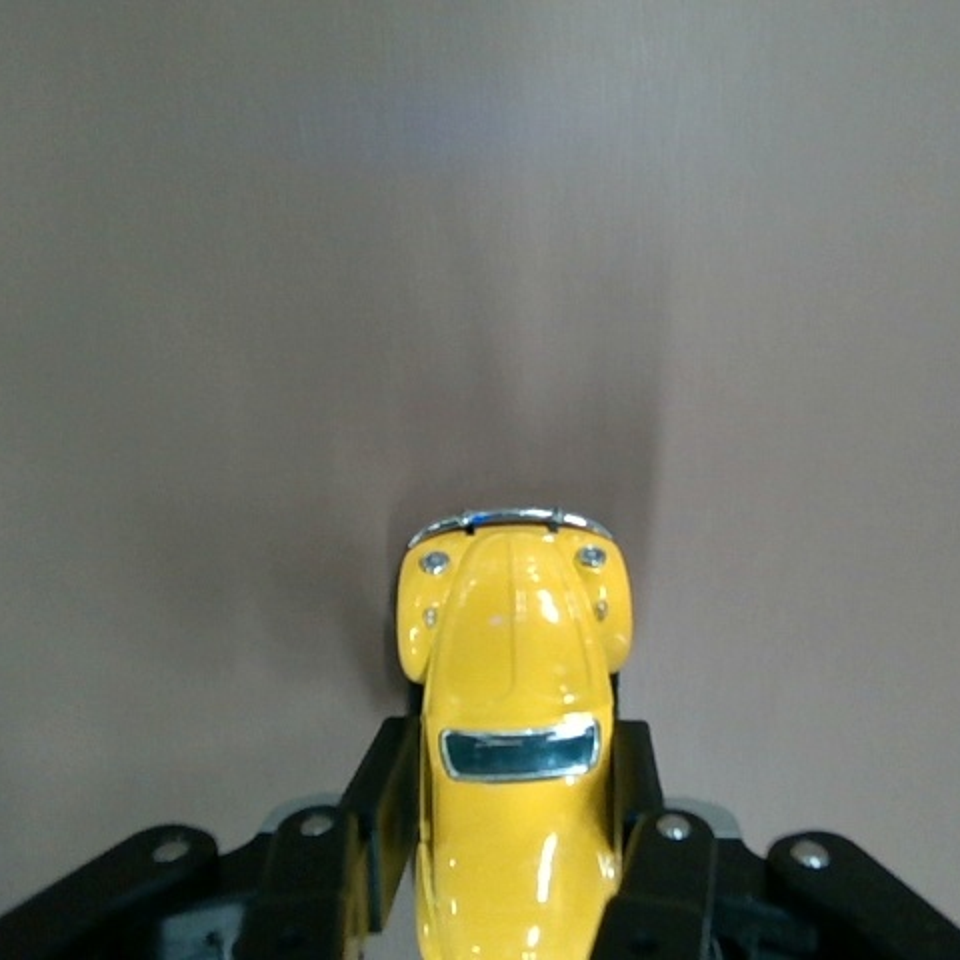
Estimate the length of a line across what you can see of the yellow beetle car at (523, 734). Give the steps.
Real span: about 3.3 cm
Edges: (423, 734), (611, 734)
Span in pixels = 611 - 423 = 188 px
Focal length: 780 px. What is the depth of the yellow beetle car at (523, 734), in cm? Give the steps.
Distance = focal length * real span / span in pixels = 780 * 3.3 / 188 = 13.7 cm
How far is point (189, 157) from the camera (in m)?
0.136
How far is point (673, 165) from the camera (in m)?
0.149
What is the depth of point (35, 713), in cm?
14.5
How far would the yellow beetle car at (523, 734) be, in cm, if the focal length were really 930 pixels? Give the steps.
Distance = focal length * real span / span in pixels = 930 * 3.3 / 188 = 16.3 cm
